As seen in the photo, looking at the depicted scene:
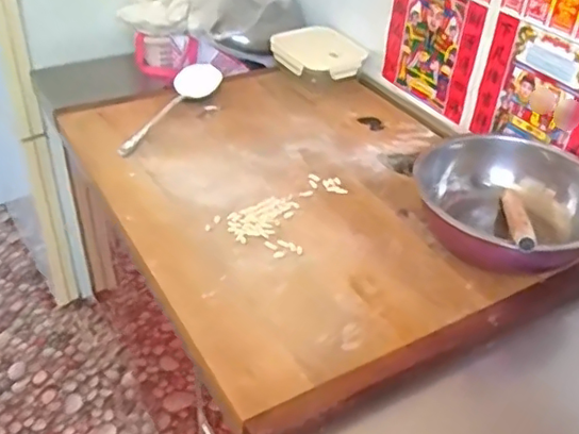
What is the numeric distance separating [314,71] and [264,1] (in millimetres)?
239

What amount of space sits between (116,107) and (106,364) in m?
0.89

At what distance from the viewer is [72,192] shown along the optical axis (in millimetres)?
1829

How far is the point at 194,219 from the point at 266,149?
0.24m

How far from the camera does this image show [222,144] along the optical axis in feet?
3.65

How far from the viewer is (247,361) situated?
70.3 centimetres

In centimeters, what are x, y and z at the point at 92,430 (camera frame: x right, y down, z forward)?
(-51.8, 56.0, 162.3)

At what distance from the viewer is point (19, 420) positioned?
64.99 inches

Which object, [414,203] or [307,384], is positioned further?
[414,203]

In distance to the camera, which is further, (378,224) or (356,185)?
(356,185)

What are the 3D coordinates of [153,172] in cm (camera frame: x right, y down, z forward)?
(-22.7, -7.4, 103.4)

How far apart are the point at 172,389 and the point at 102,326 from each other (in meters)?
0.36

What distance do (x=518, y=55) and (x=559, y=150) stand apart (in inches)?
6.85

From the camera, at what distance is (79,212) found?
190.0 cm

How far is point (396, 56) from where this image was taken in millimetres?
1250

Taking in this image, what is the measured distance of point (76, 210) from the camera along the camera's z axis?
1.90 meters

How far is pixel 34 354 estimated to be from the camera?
183.6 centimetres

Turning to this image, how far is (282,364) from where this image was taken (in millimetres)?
703

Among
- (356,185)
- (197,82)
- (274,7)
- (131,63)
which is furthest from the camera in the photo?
(131,63)

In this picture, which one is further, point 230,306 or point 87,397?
point 87,397

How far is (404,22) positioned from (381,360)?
0.75 m

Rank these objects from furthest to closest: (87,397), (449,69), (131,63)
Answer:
1. (87,397)
2. (131,63)
3. (449,69)

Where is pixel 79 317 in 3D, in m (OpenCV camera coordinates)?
(-0.662, 0.317, 1.946)
